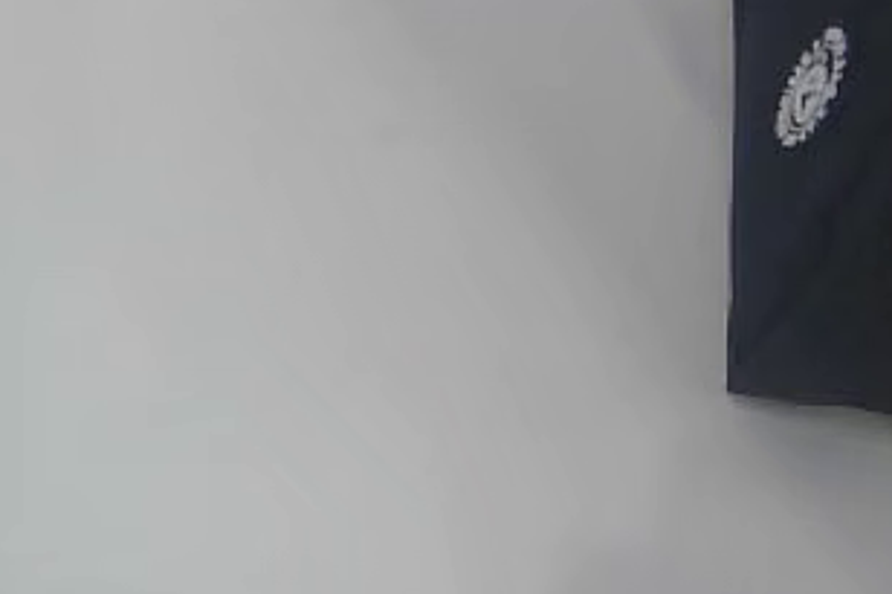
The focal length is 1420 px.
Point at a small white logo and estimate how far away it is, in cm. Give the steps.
Position in the image: (815, 76)
Edges: (782, 146), (842, 26)
Apparent size = √((842 − 782)² + (146 − 26)²) = 134 px
Actual size ≈ 3.6 cm
Depth = focal length × actual size ÷ apparent size = 1420 × 3.6 ÷ 134 = 38.1 cm
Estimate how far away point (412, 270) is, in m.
0.468
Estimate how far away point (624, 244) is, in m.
0.468
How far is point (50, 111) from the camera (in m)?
0.534
